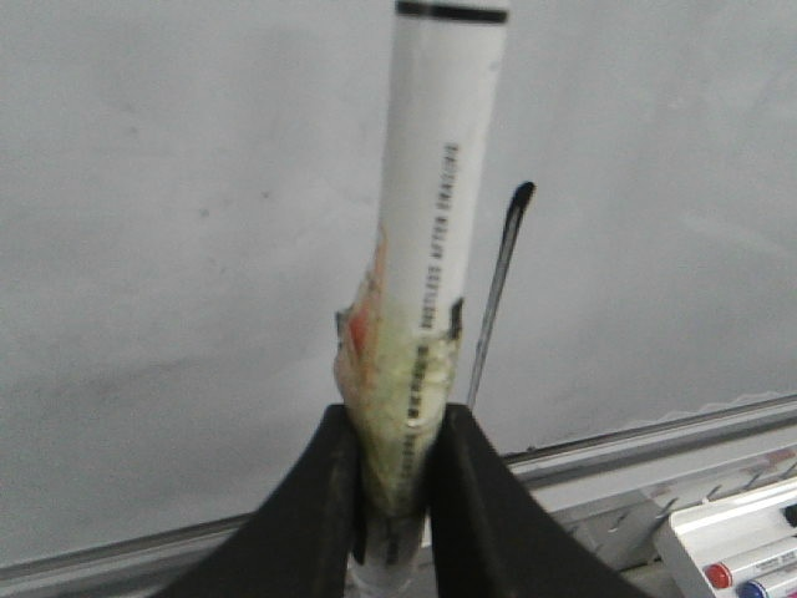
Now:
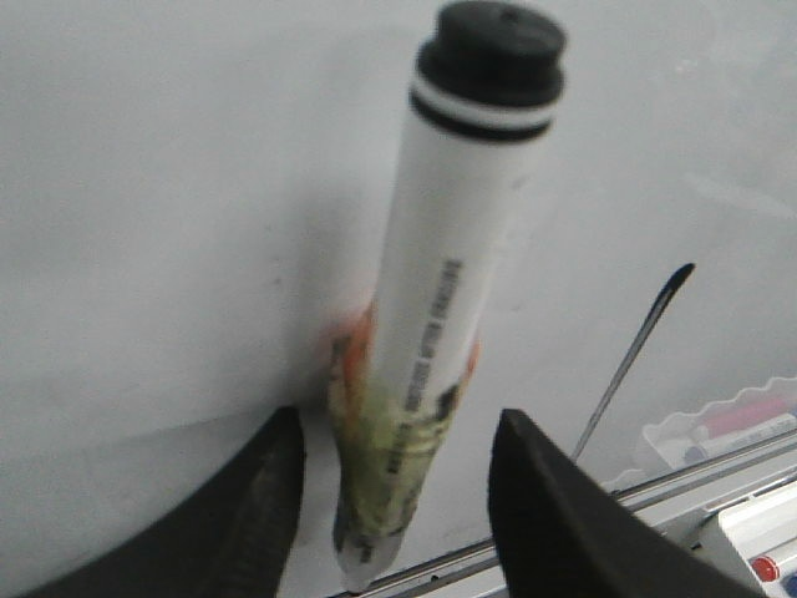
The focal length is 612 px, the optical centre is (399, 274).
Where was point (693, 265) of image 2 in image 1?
[532, 185]
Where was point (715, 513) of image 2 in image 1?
[667, 515]
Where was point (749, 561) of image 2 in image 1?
[703, 568]
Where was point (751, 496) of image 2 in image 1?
[705, 500]
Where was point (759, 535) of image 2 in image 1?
[717, 543]
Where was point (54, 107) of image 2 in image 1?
out of view
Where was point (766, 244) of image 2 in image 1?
[603, 175]
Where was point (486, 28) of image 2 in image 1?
out of view
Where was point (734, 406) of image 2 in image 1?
[634, 366]
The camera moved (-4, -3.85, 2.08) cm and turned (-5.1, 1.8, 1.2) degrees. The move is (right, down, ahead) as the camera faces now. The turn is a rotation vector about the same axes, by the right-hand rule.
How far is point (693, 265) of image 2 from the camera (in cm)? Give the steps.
Match in image 1: (532, 185)
Lens distortion: small
Corrected for the turn = (532, 185) rotated by (5.1, -1.8, -1.2) degrees = (512, 127)
Parallax in x = 512 - 693 = -181 px
Pixels from centre = 512 - 399 = 113 px
Depth = (focal length * move right - pixels from centre * move ahead) / parallax = (612 * (-4) - 113 * 2.08) / (-181) = (-2448 - 235.04) / (-181) = -2683.04 / (-181) = 14.8 cm
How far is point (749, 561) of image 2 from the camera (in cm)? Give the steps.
Match in image 1: (703, 568)
Lens distortion: small
Corrected for the turn = (703, 568) rotated by (5.1, -1.8, -1.2) degrees = (674, 494)
Parallax in x = 674 - 749 = -75 px
Pixels from centre = 674 - 399 = 275 px
Depth = (focal length * move right - pixels from centre * move ahead) / parallax = (612 * (-4) - 275 * 2.08) / (-75) = (-2448 - 572) / (-75) = -3020 / (-75) = 40.3 cm
